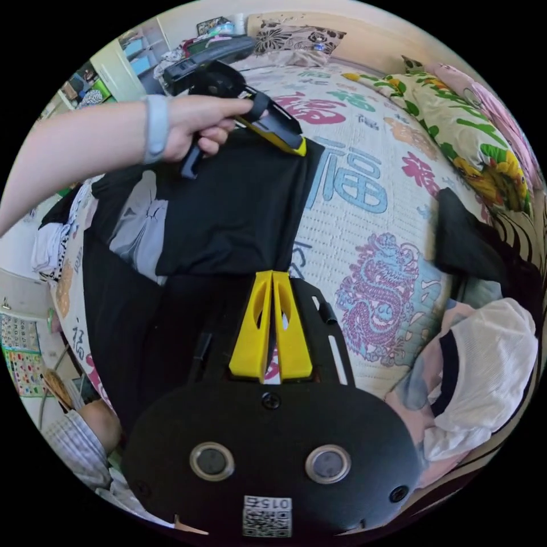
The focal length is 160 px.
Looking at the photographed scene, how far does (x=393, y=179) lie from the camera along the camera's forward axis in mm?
184

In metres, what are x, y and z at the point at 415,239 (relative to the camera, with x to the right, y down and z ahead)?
(0.195, -0.054, 0.167)

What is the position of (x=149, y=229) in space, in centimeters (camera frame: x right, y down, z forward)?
(-18.1, -7.0, 18.4)

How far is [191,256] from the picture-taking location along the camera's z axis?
0.17m

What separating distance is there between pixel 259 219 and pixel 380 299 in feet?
0.54

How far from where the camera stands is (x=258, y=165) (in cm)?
18.8

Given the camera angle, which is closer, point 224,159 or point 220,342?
point 220,342

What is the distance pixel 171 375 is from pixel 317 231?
24.8cm

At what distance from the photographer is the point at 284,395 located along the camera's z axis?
46mm

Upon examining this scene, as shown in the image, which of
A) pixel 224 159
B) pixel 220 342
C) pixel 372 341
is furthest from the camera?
pixel 224 159

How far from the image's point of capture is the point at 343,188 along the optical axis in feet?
0.59

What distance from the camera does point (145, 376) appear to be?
15.2cm

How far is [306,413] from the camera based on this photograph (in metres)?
0.04

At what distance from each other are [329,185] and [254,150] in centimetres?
12.2

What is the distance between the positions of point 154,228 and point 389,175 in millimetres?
366

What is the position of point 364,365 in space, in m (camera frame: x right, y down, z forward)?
(0.101, 0.097, 0.146)

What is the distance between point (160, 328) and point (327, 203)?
255mm

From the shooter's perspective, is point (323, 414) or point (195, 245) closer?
point (323, 414)

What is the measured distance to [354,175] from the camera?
0.604 feet

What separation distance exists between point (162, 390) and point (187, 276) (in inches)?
6.29

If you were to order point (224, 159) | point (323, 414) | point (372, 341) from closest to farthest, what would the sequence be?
point (323, 414) → point (372, 341) → point (224, 159)

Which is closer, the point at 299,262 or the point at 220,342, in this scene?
the point at 220,342

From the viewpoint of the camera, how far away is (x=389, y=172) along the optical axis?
186 millimetres
